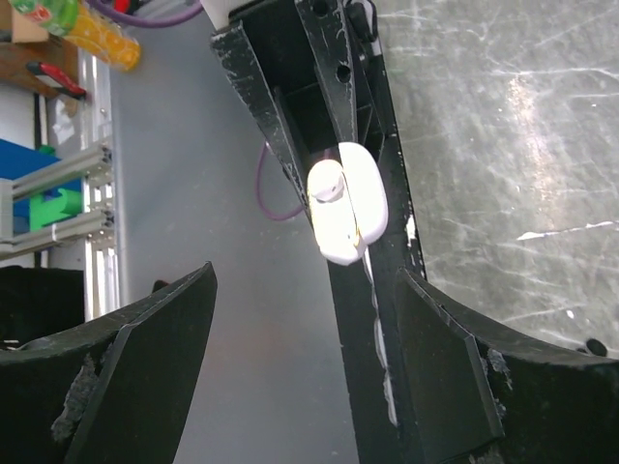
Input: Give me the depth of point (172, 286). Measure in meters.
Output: ~0.123 meters
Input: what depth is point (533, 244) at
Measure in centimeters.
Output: ~40.5 centimeters
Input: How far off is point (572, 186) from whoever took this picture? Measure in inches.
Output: ~15.6 inches
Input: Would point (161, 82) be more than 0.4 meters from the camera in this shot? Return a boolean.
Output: true
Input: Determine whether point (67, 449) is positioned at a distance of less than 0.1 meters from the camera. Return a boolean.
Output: true
